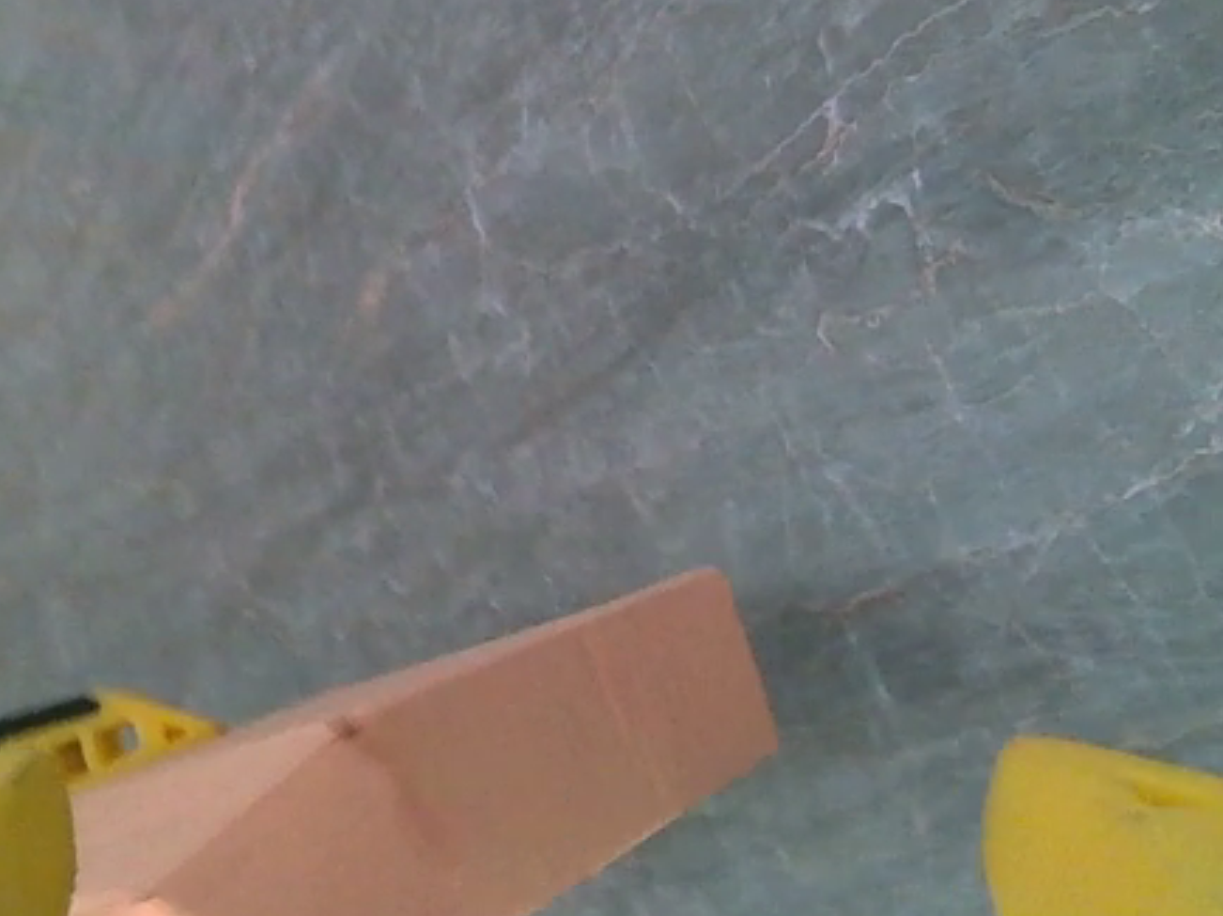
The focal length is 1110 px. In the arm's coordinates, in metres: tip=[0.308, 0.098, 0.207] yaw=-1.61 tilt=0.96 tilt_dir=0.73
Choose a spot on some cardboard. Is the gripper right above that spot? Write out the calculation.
Cardboard: at (379, 827)
Where the gripper would land: (1170, 660)
Error right in the picture ≈ -0.072 m
Error up in the picture ≈ -0.021 m
Picture right, in the arm's axes = (cos(yaw), sin(yaw)) = (cos(-1.61), sin(-1.61)) = (-0.039, -0.999)
Picture up, in the arm's axes = (-sin(yaw), cos(yaw)) = (0.999, -0.039)
Move = error right × picture right + error up × picture up = -0.072 × (-0.039, -0.999) + (-0.021) × (0.999, -0.039) = (-0.018, 0.073) m
New position = tip + move = (0.308, 0.098) + (-0.018, 0.073) = (0.290, 0.171) m
Length of the move = √((-0.018)² + 0.073²) = 0.075 m
Lined up (within 0.02 m)? 0.075 ≥ 0.02, so no
